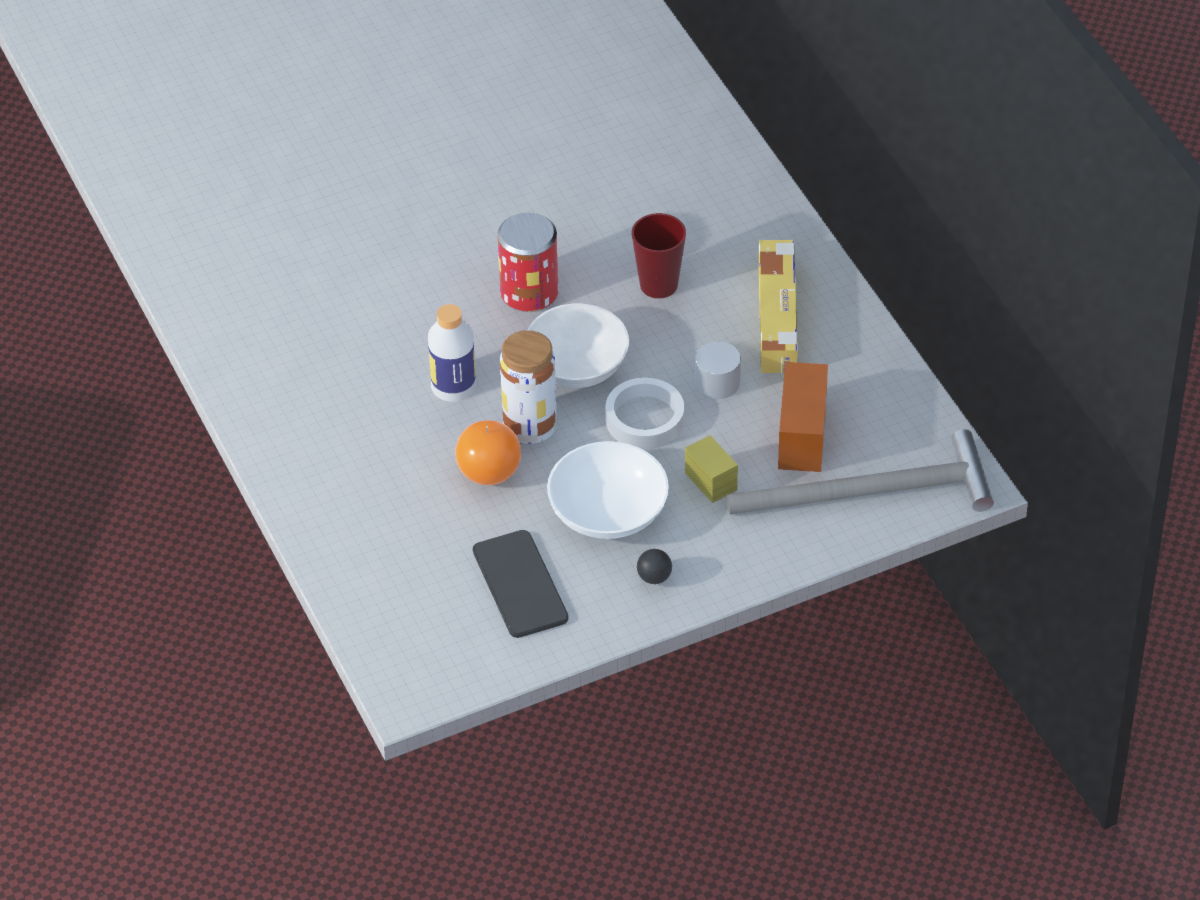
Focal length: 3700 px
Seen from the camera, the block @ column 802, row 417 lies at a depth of 4.45 meters.
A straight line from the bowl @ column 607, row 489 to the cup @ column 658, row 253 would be 0.33 meters long.
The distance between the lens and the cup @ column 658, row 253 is 4.60 meters.
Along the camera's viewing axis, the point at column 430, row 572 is 4.38 meters out.
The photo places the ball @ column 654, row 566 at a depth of 4.34 meters.
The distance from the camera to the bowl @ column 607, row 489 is 4.46 meters.
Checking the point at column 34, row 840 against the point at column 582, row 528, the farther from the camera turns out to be the point at column 34, row 840.
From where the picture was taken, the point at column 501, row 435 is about 4.43 meters away.
